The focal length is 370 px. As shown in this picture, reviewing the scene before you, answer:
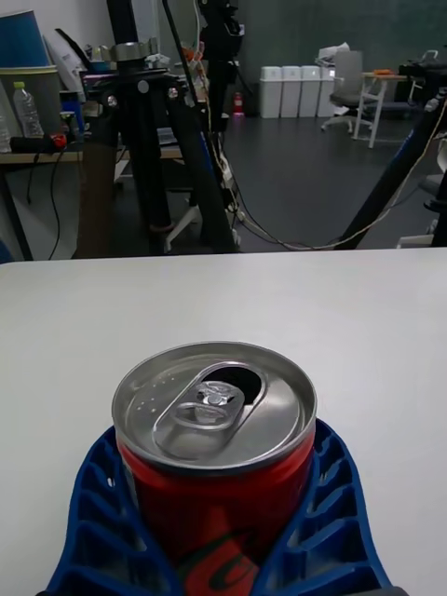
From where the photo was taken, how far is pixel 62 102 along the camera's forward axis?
1.362 m

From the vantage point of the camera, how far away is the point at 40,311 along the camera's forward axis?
300 millimetres

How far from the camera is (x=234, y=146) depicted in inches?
175.00

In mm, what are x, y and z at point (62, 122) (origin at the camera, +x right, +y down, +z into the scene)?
(-569, -637, 1298)

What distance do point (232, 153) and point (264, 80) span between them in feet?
7.243

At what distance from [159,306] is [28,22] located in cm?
156.0

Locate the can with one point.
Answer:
(215,446)

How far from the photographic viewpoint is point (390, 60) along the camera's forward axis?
5.635 meters

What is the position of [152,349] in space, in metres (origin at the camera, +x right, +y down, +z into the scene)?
(-0.049, 0.035, 0.260)

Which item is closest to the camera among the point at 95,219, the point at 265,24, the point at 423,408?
the point at 423,408

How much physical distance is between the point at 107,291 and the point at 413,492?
10.34 inches

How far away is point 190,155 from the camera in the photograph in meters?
0.532

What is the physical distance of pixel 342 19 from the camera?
17.900 feet

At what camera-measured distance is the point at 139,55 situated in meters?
0.461

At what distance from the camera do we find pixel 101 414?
212 millimetres

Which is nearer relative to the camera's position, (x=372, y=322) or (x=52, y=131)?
(x=372, y=322)

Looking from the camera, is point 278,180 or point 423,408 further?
point 278,180

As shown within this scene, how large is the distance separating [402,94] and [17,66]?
572.9 centimetres
